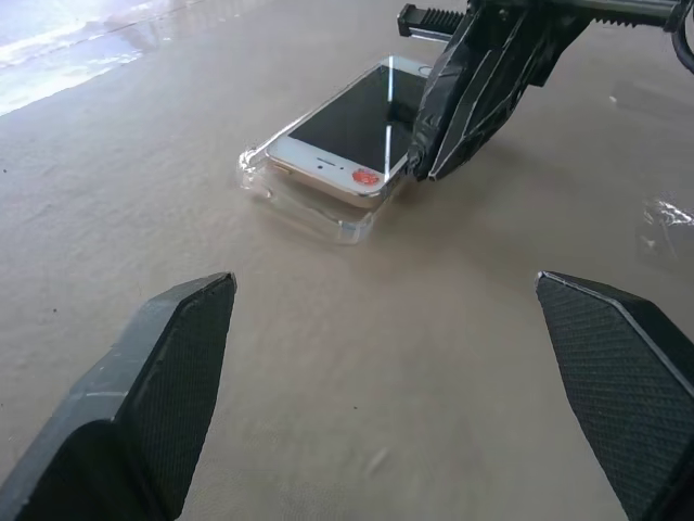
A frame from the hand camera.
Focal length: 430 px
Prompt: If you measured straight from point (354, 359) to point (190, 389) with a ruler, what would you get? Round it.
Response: 6 cm

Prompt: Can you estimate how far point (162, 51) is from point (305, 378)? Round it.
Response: 22 cm

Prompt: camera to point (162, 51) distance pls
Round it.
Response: 25 cm

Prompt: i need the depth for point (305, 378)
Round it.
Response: 12 cm

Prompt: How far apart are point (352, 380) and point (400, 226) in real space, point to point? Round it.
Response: 7 cm

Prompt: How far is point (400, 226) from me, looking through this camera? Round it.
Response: 17 cm

